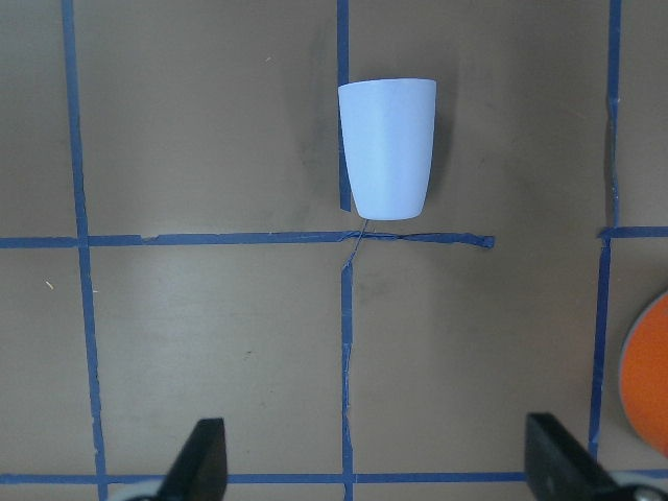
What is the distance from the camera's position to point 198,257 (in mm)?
447

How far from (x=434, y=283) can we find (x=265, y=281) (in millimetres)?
156

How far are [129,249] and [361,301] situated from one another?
219 millimetres

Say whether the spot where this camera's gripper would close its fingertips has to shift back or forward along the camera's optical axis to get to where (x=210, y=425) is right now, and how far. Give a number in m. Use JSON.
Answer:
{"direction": "back", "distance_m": 0.021}

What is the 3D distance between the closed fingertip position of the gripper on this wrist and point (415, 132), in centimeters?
25.9

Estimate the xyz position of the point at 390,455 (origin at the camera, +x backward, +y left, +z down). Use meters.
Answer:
(-0.468, -0.054, 0.197)

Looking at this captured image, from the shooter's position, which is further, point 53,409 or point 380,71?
point 53,409

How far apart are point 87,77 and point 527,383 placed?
0.49 meters

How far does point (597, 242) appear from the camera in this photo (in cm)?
44.0

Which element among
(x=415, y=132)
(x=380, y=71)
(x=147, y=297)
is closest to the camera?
(x=415, y=132)

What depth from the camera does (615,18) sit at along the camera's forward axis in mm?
415

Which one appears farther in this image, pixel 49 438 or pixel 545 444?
pixel 49 438

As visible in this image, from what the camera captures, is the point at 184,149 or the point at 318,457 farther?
the point at 318,457

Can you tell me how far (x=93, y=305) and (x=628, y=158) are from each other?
0.51m

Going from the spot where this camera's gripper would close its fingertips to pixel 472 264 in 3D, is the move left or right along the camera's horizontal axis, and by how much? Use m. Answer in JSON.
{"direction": "right", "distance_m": 0.113}

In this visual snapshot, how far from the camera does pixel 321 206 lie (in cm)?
44.0

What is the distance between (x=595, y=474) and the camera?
0.11 metres

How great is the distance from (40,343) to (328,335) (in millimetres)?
275

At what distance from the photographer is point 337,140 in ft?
1.42

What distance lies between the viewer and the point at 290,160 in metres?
0.43

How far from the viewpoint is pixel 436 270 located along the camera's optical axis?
0.45m

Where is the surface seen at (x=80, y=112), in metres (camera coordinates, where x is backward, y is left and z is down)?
(-0.433, 0.228, -0.126)

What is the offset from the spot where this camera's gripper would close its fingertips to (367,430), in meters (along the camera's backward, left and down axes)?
(-0.305, -0.019, 0.114)

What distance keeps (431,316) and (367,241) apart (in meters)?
0.09

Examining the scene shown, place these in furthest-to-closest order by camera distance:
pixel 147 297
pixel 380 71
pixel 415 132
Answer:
pixel 147 297, pixel 380 71, pixel 415 132

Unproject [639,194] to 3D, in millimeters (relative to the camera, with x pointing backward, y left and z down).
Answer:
(-434, -273, -52)

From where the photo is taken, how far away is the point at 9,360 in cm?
46.2
